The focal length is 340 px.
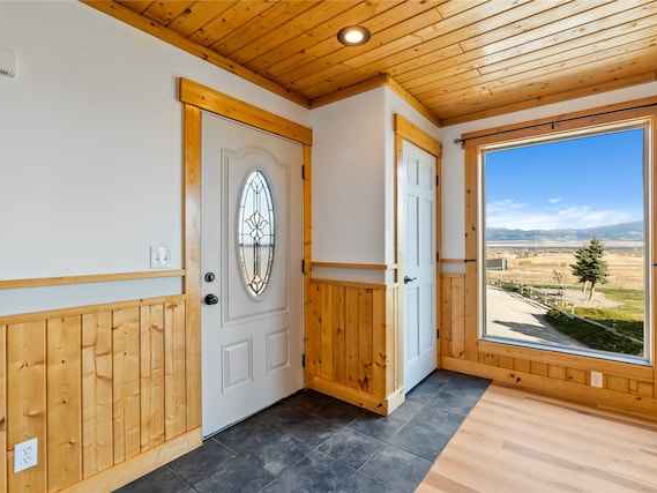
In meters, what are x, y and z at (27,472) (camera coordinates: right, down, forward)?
(-1.31, 0.98, 1.51)

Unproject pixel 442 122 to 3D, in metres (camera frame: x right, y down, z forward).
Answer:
(1.13, -1.21, 3.32)

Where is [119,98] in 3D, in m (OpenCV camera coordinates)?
(-1.08, -0.77, 1.80)

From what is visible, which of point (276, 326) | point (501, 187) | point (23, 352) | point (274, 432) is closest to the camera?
point (23, 352)

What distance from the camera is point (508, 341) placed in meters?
3.05

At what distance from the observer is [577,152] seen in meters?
2.77

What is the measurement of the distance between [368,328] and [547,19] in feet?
7.14

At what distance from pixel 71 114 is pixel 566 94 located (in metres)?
3.36

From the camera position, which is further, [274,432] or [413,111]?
[413,111]

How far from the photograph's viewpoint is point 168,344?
1.97 m

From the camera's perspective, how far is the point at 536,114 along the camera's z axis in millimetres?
2850

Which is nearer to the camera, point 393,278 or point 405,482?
point 405,482

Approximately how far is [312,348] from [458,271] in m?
1.56

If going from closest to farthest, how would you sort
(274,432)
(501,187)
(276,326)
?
(274,432) → (276,326) → (501,187)

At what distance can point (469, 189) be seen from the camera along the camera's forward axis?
3.18 metres

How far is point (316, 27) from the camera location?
1924 millimetres

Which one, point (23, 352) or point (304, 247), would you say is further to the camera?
point (304, 247)

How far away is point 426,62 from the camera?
7.51 feet

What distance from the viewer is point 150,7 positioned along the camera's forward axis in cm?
180

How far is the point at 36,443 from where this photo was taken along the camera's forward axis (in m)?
1.54

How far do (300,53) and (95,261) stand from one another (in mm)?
1703

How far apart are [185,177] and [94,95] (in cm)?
56

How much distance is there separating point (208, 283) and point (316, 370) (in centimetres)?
124
